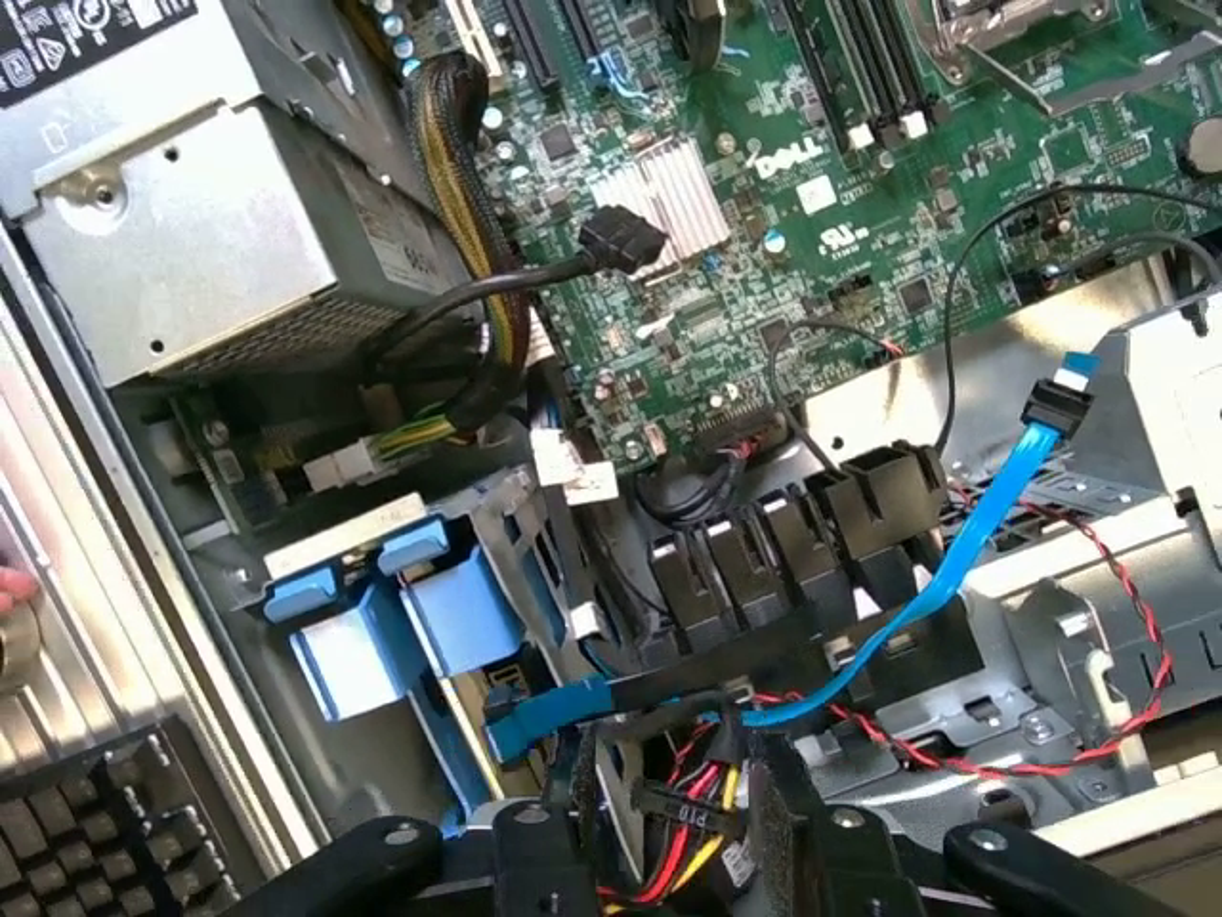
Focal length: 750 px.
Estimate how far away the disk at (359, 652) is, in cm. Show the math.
Physical size: about 2.7 cm
Edges: (341, 611), (384, 705)
Size in pixels = sqrt((384 - 341)^2 + (705 - 611)^2) = 103 px
Depth = focal length * physical size / size in pixels = 750 * 2.7 / 103 = 19.7 cm
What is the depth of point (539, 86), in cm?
29.7
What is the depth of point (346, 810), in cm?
20.7
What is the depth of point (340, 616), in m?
0.191
